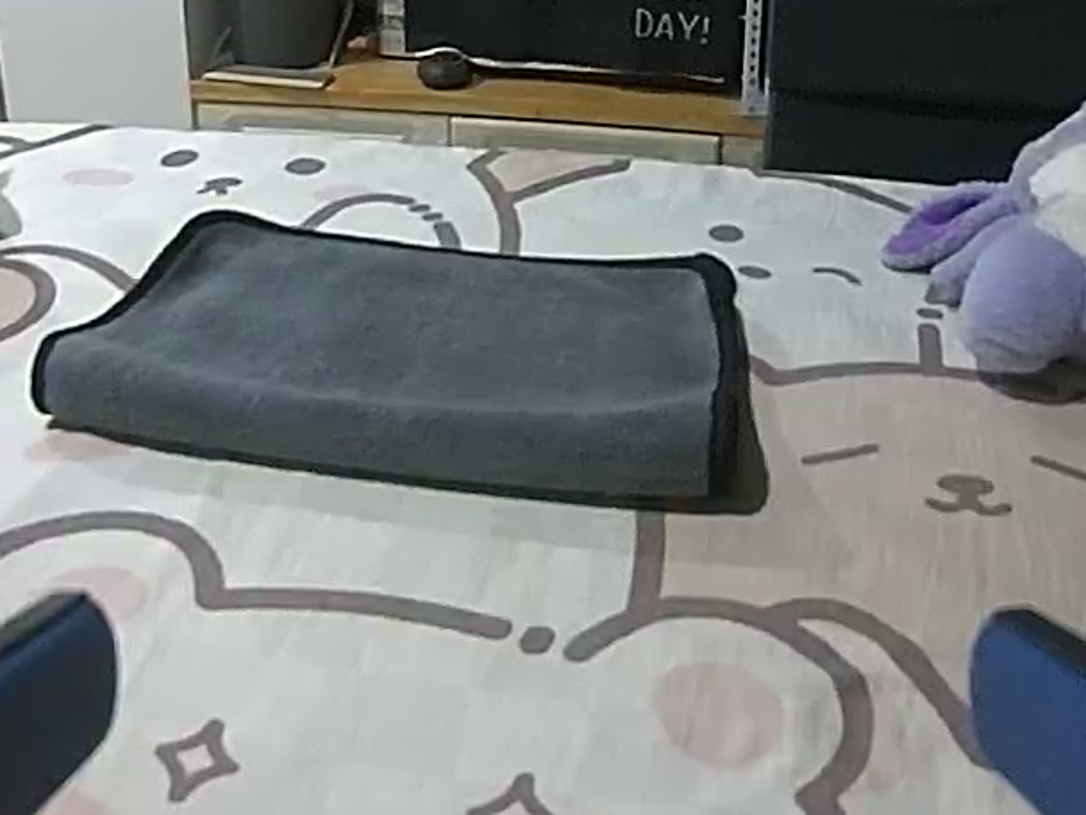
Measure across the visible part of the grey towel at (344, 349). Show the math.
Actual span ≈ 29.9 cm
Edge pixels: (80, 326), (745, 386)
Apparent span = √((745 − 80)² + (386 − 326)²) = 668 px
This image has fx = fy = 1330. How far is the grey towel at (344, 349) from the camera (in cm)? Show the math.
Distance = focal length × actual span ÷ apparent span = 1330 × 29.9 ÷ 668 = 59.5 cm
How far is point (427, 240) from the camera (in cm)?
71.3
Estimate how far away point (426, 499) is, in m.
0.514
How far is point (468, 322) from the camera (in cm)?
61.9
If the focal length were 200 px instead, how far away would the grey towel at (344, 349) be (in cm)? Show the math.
Distance = focal length × actual span ÷ apparent span = 200 × 29.9 ÷ 668 = 9.0 cm
